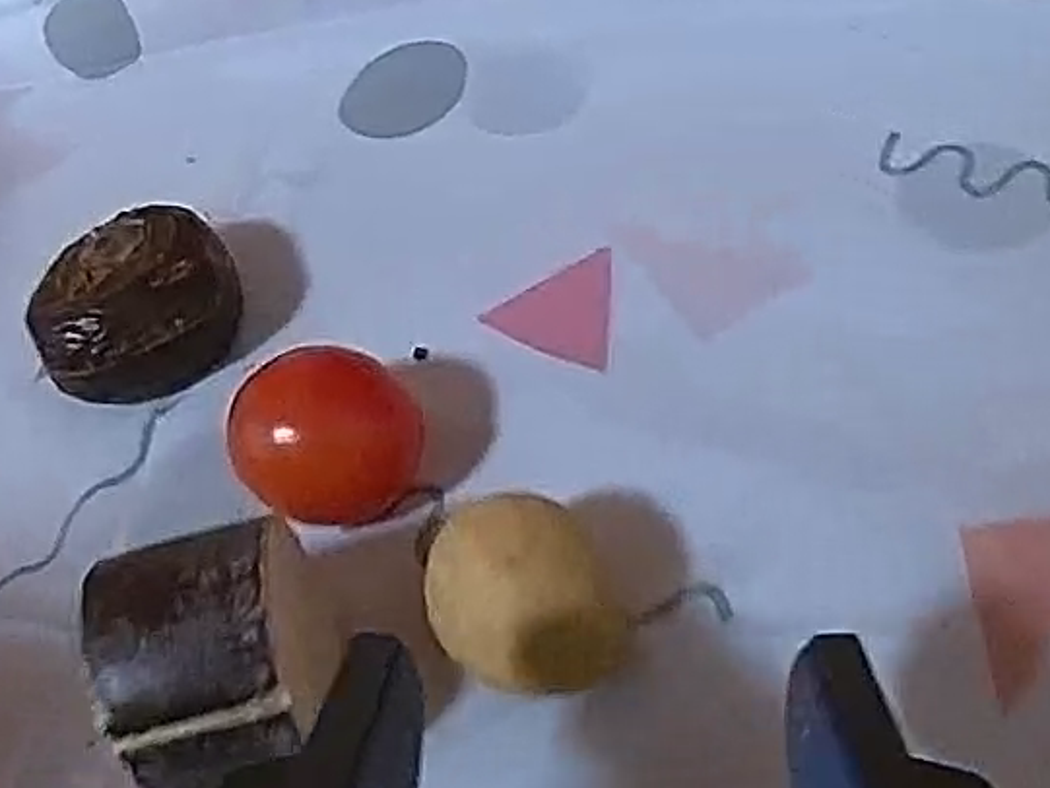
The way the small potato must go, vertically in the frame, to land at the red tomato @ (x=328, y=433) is up.
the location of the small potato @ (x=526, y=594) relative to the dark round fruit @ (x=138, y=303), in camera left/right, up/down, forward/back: 0.074 m to the right, 0.039 m down and 0.057 m back
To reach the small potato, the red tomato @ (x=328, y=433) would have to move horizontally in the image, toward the right.
